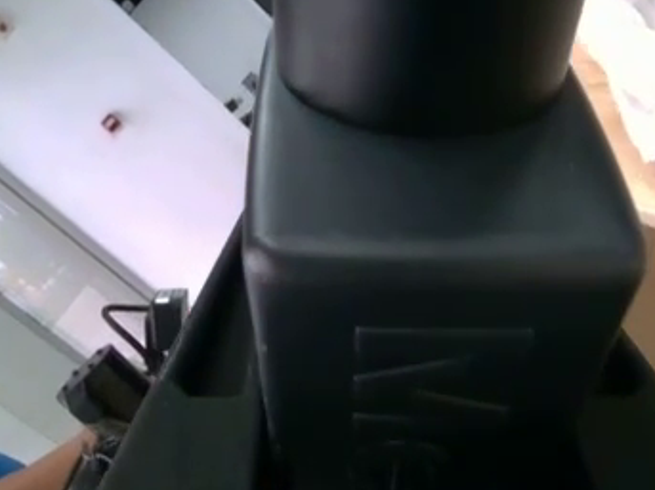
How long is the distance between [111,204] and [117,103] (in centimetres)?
58.6

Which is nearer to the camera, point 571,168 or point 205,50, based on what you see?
point 571,168

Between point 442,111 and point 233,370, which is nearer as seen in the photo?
point 442,111

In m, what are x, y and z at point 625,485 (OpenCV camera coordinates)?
(0.034, 0.027, 0.070)

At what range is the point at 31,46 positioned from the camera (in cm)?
339.8

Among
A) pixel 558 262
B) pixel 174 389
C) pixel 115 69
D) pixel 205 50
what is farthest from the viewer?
pixel 205 50

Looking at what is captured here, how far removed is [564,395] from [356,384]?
2.3cm

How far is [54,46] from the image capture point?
342.0 cm

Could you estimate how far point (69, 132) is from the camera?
3.53 meters

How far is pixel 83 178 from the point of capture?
3602 mm

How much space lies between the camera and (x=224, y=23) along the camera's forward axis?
4441 millimetres

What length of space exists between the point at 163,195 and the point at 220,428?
375.9 centimetres

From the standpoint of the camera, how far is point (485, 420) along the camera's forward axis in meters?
0.07

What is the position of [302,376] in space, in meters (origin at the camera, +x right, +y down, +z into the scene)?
(-0.003, 0.014, 0.066)

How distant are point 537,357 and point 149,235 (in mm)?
3830

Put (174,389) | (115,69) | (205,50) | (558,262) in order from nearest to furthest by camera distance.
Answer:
(558,262) → (174,389) → (115,69) → (205,50)

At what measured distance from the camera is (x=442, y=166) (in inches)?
2.45

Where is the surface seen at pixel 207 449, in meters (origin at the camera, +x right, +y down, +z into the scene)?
(-0.014, 0.024, 0.073)

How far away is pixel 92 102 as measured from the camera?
351.7 centimetres

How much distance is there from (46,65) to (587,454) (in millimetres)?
3849

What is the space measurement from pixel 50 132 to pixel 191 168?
0.80 meters

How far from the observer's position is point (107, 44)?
3460mm

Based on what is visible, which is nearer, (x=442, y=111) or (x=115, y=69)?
(x=442, y=111)
